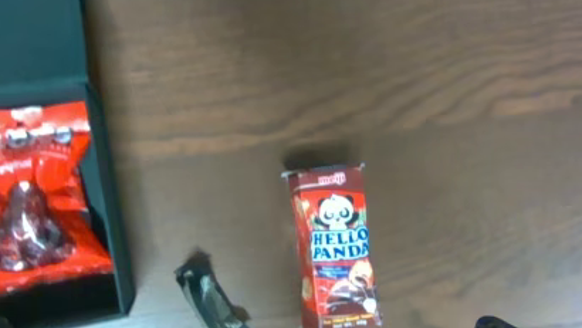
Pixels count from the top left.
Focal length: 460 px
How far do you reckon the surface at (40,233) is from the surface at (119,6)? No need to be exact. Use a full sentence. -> The real-world distance between the surface at (40,233) and the surface at (119,6) is approximately 22 cm.
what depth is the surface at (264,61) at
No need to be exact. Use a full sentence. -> Seen from the camera, the surface at (264,61) lies at a depth of 46 cm.
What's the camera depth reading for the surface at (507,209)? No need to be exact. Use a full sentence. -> The distance from the camera to the surface at (507,209) is 50 cm.
